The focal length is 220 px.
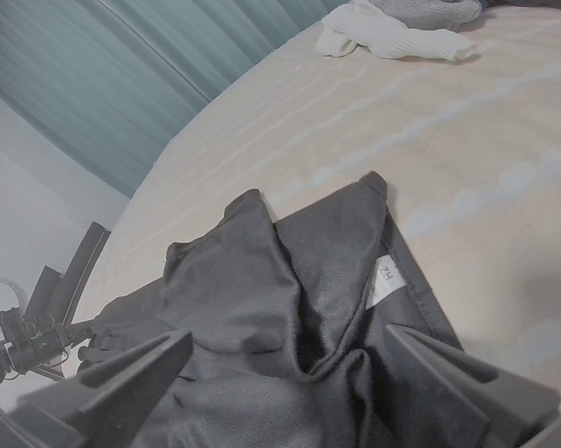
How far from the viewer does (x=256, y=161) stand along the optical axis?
280 millimetres

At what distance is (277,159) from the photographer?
248 millimetres

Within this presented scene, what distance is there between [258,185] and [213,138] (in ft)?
1.147

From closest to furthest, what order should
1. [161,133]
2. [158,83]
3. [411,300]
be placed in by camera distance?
[411,300], [158,83], [161,133]

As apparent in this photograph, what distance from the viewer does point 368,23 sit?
21.4cm

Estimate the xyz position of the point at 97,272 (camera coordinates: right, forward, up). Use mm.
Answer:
(-708, 698, -189)

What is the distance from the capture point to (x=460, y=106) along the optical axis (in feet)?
0.409

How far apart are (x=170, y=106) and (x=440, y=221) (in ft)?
6.149

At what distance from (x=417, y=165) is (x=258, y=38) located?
147.6 cm

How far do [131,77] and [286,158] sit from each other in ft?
5.908

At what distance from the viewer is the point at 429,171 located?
0.121 metres

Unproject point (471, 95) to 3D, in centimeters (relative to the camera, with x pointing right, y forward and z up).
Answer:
(14.7, 12.1, 9.8)

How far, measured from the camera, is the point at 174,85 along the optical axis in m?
1.331

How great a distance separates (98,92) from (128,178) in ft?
3.171

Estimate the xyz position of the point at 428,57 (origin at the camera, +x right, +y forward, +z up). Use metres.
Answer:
(0.152, 0.165, 0.170)

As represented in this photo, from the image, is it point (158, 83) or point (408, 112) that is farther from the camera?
point (158, 83)

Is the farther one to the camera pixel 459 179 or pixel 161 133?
pixel 161 133

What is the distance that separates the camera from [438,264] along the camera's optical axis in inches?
3.70

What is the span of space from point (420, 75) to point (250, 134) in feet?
0.852

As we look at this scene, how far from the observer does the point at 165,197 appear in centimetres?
51.0

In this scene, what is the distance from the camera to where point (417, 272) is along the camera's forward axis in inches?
3.85

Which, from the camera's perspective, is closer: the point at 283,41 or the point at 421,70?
the point at 421,70

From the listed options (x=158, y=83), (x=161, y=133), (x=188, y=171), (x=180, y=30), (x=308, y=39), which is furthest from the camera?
(x=161, y=133)
